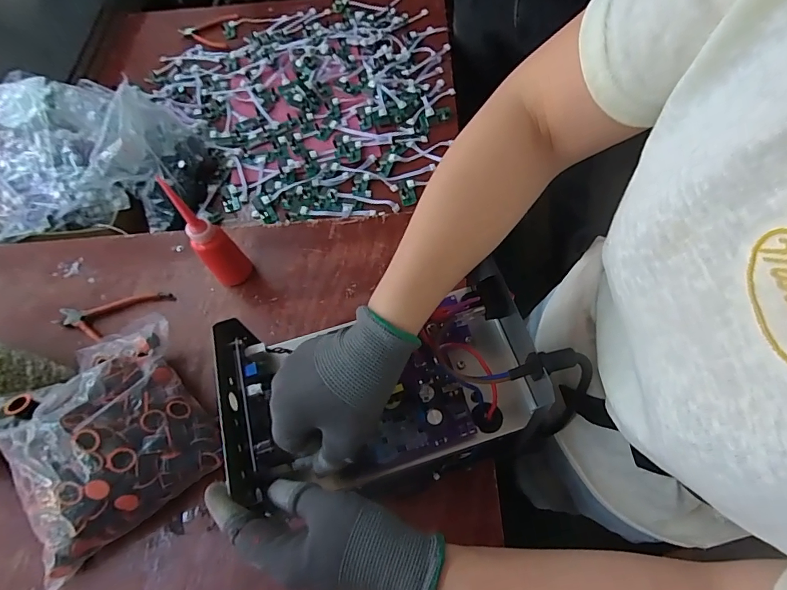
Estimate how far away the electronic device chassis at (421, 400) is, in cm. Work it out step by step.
Edges: (219, 421), (534, 348)
Real size ≈ 26.5 cm
Apparent size = √((534 - 219)² + (421 - 348)²) = 323 px
Focal length ≈ 420 px
Distance = focal length · real size / apparent size = 420 · 26.5 / 323 = 34.5 cm
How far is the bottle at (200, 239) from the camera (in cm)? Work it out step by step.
Edges: (156, 177), (247, 281)
Real size ≈ 17.5 cm
Apparent size = √((247 - 156)² + (281 - 177)²) = 138 px
Distance = focal length · real size / apparent size = 420 · 17.5 / 138 = 53.3 cm
